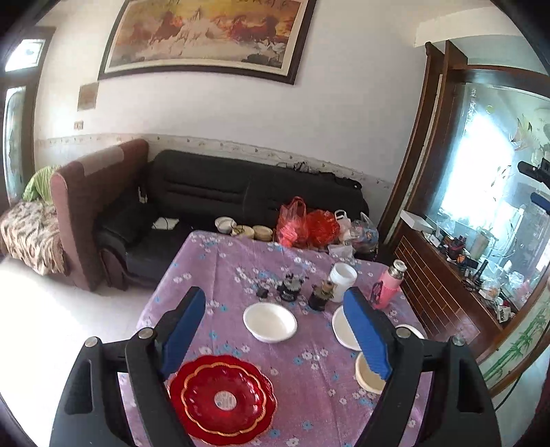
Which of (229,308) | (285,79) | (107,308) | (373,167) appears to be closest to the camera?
(229,308)

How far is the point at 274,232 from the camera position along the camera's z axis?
1.535 metres

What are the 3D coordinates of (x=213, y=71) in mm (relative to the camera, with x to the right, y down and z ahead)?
(-493, -1283, 1290)

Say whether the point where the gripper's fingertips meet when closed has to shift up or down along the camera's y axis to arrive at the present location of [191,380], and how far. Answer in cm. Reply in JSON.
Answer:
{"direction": "down", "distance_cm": 25.8}

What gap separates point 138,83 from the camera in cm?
123.1

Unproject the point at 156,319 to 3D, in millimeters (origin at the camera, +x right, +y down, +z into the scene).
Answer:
(-288, 216, 425)

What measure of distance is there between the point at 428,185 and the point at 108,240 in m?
2.354

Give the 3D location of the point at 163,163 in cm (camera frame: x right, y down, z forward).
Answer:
(-86.5, -53.2, 142.8)

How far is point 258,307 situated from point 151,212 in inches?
49.47

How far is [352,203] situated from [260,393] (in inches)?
62.83

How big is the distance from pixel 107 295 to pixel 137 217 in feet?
2.089

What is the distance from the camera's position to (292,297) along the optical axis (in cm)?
60.4

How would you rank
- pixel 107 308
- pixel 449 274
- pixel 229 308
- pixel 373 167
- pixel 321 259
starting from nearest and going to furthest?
pixel 229 308
pixel 321 259
pixel 449 274
pixel 107 308
pixel 373 167

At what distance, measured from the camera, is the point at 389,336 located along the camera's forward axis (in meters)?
0.071

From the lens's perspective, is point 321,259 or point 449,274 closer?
point 321,259

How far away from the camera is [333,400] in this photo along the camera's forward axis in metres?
0.354

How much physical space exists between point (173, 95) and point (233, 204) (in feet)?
3.629

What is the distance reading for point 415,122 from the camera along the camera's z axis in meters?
1.360

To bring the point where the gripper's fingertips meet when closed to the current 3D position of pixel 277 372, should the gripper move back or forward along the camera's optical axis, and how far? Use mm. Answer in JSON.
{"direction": "forward", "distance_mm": 275}

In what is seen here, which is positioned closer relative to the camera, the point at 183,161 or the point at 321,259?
the point at 321,259

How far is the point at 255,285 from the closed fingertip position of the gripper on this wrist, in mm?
529

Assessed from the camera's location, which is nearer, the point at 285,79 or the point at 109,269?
the point at 109,269

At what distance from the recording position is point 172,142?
5.098 feet

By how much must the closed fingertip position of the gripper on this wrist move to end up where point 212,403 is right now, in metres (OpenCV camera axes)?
(-0.122, 0.304, 0.170)

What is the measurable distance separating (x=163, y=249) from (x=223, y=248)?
2.135 feet

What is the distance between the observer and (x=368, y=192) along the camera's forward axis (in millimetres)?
1911

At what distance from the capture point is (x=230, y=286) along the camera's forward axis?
2.008 feet
